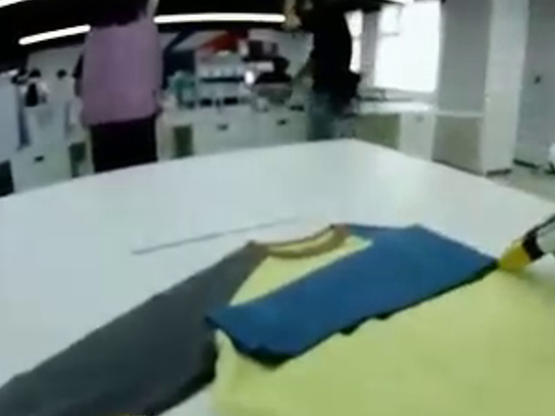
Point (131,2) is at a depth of 1.73 meters.
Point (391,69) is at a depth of 5.45 meters.
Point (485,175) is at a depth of 3.96 meters.
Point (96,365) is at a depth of 0.28 meters.
